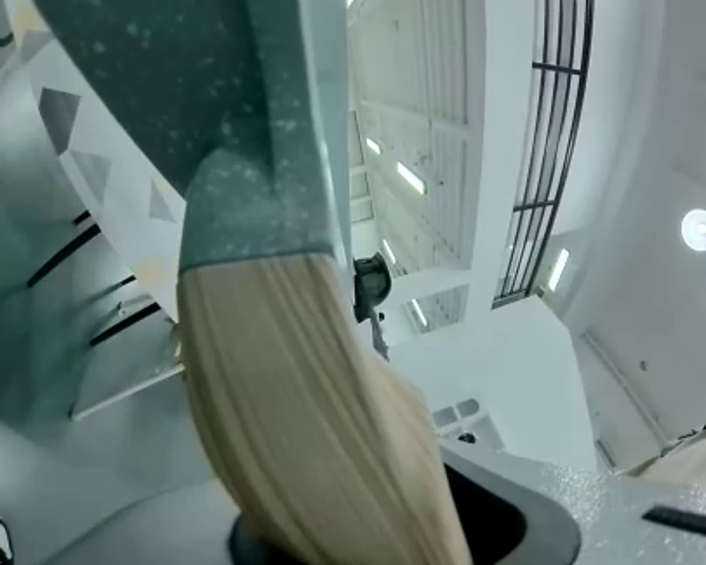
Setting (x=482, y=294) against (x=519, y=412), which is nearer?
(x=519, y=412)

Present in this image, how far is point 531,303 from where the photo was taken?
3.317m

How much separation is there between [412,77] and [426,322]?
13.593 feet

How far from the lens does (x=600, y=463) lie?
3.462m

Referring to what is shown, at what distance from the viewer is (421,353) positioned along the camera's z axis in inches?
123.46

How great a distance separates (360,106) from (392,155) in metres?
2.033

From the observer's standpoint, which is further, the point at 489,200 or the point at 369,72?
the point at 369,72

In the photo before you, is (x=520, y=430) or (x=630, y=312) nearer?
(x=520, y=430)

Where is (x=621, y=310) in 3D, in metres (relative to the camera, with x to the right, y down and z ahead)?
(4.795, 0.369, 3.215)

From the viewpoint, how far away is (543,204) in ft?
8.335

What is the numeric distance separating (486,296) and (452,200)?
4.511 ft

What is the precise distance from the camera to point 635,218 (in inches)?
97.57

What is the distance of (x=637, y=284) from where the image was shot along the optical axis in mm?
2790

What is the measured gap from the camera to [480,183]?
218.3 cm

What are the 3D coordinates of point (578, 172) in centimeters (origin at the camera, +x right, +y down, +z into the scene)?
(268.2, -147.0, 242.7)

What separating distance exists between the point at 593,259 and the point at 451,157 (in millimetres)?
2896

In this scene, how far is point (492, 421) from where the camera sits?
2216mm

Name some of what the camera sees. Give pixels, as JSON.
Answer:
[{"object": "handle", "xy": [308, 428]}]
